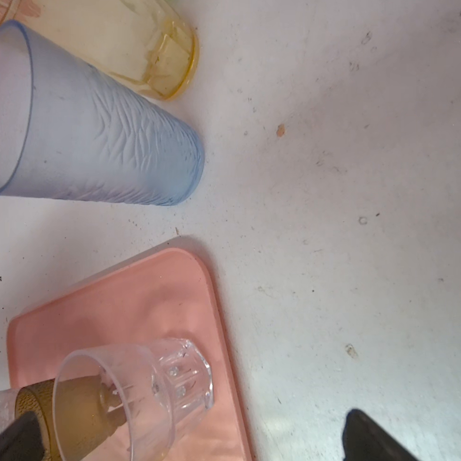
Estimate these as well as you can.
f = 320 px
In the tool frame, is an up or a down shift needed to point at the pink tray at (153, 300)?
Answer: Down
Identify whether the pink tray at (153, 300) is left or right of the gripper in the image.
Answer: Left
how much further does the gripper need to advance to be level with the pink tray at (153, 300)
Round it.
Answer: 17 cm
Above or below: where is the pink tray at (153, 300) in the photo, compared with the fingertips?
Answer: Above
